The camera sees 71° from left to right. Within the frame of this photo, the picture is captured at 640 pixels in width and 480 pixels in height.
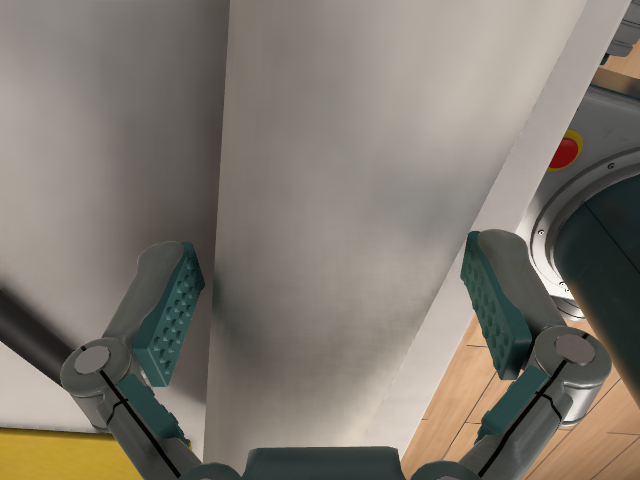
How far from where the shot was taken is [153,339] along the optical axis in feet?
0.307

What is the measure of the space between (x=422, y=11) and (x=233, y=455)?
0.447 ft

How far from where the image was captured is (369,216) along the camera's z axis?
3.00 inches

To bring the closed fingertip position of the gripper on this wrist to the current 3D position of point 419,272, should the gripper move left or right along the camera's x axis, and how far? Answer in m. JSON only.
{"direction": "right", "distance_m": 0.017}

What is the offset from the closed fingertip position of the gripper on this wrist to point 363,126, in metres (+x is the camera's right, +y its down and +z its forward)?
(0.004, -0.021, -0.054)

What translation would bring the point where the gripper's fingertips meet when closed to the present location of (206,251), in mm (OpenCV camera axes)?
(-43, 0, 40)

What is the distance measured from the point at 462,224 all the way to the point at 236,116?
0.154 feet

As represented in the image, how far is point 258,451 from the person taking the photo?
64mm

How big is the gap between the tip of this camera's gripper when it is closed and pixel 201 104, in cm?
5.6

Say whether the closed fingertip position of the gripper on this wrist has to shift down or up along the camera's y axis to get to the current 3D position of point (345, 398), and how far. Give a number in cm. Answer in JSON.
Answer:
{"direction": "down", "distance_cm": 3.6}

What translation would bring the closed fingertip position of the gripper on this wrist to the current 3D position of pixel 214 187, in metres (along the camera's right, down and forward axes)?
(-0.036, -0.021, 0.023)

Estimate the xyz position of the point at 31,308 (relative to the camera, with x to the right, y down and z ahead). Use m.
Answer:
(-0.115, 0.027, 0.179)

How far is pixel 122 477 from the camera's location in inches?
10.51

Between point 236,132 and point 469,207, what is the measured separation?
45mm

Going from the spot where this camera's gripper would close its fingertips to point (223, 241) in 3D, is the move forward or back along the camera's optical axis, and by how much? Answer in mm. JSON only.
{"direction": "back", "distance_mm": 19}

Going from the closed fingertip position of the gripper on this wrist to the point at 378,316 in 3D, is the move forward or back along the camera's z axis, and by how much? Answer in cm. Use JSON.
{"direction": "back", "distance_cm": 2.6}

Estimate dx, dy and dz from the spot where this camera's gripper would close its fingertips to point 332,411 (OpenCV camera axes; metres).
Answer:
(0.001, 0.040, -0.003)

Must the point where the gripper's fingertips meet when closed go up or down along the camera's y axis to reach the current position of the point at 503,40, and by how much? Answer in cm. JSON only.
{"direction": "up", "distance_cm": 3.1}

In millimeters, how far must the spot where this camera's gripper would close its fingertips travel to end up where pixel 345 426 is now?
49

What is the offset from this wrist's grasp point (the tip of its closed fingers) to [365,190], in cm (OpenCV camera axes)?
(0.5, -1.2, -4.7)
